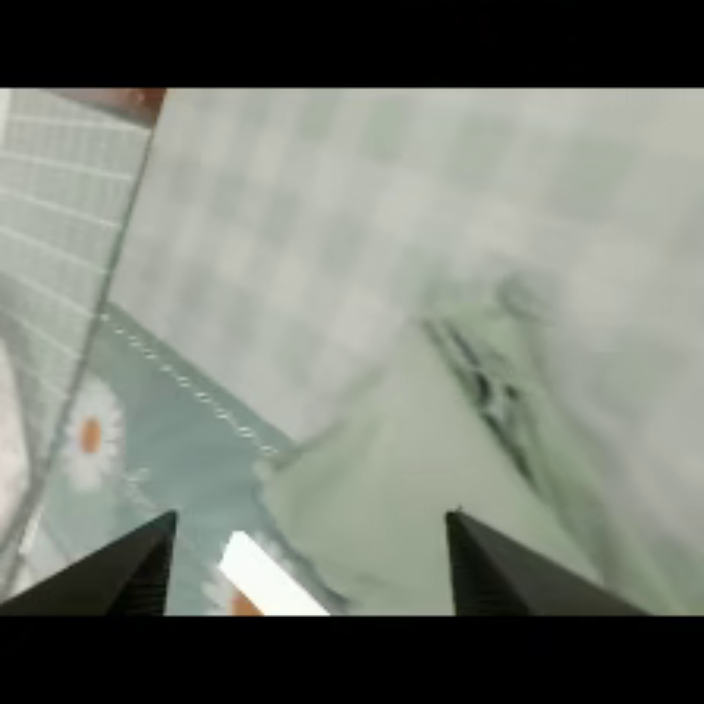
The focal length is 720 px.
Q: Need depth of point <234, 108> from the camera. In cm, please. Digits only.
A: 57.8
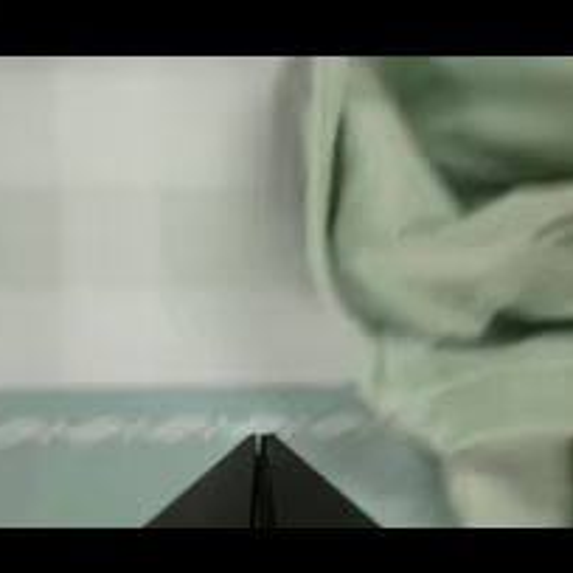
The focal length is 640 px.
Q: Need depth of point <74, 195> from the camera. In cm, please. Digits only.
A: 26.9
